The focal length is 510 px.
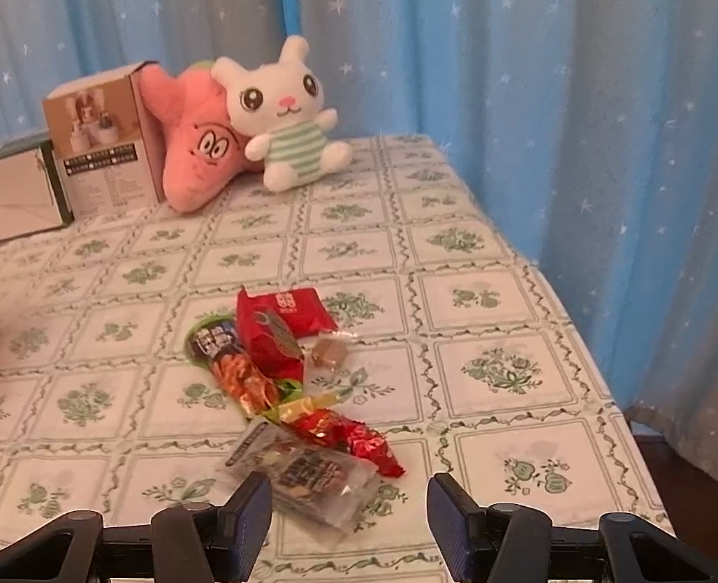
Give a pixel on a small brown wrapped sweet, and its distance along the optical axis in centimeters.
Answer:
(327, 353), 35.5 centimeters

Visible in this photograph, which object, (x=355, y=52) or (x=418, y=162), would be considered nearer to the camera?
(x=418, y=162)

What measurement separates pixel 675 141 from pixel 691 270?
0.940 feet

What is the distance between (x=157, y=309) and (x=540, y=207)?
2.247 ft

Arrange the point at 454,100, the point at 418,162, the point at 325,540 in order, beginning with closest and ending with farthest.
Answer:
the point at 325,540 → the point at 418,162 → the point at 454,100

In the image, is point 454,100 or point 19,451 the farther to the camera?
point 454,100

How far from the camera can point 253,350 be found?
1.048 ft

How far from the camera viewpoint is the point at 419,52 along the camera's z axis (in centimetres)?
75.4

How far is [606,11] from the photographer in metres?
0.64

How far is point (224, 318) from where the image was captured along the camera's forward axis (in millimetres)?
389

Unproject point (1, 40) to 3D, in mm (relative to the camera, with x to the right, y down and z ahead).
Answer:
(-730, -556, 807)

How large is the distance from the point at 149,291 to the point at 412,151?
42.5 cm

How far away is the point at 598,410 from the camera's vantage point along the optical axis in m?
0.30

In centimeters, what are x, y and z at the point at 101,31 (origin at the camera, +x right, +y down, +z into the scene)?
(-48.9, -52.4, 83.8)

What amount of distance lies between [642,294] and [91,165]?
3.191 feet

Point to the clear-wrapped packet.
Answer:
(312, 475)

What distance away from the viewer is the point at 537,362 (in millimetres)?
344

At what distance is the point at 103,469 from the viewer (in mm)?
292

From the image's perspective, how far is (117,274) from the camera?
496 mm
